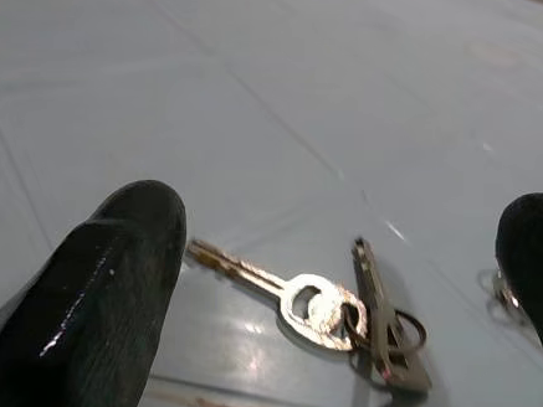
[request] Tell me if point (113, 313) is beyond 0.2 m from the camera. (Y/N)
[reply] N
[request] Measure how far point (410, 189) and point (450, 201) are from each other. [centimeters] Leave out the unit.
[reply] 1.8
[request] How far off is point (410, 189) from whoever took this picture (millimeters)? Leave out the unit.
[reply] 207
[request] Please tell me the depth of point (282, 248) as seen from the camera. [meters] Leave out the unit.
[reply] 0.160
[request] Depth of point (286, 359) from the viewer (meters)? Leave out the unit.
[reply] 0.128
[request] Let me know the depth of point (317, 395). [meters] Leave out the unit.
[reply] 0.122
